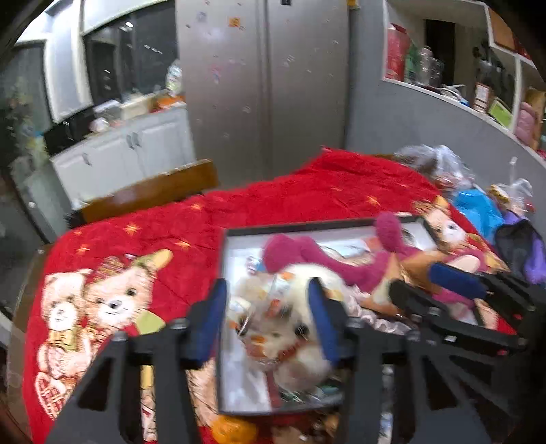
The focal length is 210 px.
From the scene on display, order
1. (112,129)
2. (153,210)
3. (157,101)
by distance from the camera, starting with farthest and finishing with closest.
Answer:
1. (157,101)
2. (112,129)
3. (153,210)

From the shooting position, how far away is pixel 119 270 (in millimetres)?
261

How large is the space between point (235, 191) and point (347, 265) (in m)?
0.254

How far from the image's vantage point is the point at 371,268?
20.5 cm

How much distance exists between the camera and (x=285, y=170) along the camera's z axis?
49.71 inches

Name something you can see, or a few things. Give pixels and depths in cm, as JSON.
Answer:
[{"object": "magenta plush rabbit", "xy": [327, 259], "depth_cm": 23.2}, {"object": "white plush toy", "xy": [300, 324], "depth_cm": 13.3}, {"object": "red bear-print blanket", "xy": [273, 202], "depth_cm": 36.6}]

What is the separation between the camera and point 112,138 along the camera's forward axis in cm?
113.3

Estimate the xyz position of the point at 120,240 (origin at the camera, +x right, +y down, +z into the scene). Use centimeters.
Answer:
(-26.0, 2.2, 30.4)

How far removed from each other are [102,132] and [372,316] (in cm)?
178.4

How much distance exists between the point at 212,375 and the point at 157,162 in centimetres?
158.5

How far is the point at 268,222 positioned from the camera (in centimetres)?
32.9

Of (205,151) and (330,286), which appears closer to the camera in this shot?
(330,286)

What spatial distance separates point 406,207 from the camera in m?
0.338

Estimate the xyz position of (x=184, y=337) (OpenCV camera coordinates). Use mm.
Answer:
(-34, 44, 72)

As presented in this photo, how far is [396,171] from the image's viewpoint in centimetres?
43.8

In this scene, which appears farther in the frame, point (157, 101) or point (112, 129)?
point (157, 101)

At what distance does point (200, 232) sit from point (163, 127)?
4.328 feet

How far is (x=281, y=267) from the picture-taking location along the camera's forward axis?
0.213 m
